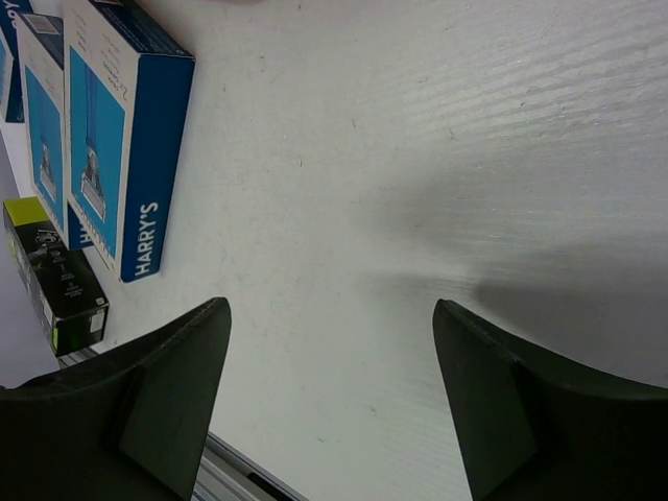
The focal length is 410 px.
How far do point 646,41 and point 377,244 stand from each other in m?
0.110

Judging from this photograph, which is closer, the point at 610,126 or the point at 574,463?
the point at 574,463

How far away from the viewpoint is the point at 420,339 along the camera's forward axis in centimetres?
17.7

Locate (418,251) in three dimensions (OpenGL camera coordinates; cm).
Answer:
(3.5, -0.1, -16.7)

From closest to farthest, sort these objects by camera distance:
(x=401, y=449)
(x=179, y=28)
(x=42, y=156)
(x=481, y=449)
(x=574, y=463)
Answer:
(x=574, y=463)
(x=481, y=449)
(x=401, y=449)
(x=179, y=28)
(x=42, y=156)

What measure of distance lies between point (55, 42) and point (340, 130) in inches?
11.92

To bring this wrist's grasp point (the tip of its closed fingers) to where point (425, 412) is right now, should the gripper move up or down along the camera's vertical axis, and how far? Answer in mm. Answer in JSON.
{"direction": "down", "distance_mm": 55}

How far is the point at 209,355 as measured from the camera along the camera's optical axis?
0.405ft

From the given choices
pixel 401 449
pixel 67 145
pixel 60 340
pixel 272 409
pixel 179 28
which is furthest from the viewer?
pixel 60 340

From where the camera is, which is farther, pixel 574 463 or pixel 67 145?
pixel 67 145

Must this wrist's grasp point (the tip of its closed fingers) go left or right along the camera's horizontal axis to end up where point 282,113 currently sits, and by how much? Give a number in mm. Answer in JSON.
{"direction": "left", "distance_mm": 21}

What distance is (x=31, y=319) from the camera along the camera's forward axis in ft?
2.407

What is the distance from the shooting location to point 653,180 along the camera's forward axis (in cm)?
10.9

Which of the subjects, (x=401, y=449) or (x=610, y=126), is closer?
(x=610, y=126)

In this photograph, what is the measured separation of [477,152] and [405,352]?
0.302 feet

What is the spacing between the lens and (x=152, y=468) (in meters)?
0.086

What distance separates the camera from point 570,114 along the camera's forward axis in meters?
0.119

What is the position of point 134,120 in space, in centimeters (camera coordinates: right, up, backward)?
(-11.8, 7.7, -24.4)

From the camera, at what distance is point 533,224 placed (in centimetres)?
13.3

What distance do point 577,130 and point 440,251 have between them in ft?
0.202

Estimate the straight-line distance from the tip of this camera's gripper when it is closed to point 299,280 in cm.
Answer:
7.7

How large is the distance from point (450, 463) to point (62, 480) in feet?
0.535

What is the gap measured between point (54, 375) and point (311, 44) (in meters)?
0.159

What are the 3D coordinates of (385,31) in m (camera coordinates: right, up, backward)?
(0.020, 0.082, -0.153)

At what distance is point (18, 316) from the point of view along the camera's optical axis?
28.33 inches

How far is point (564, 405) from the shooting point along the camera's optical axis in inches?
2.47

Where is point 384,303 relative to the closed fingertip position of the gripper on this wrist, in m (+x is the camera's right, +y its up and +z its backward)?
(0.027, -0.006, -0.036)
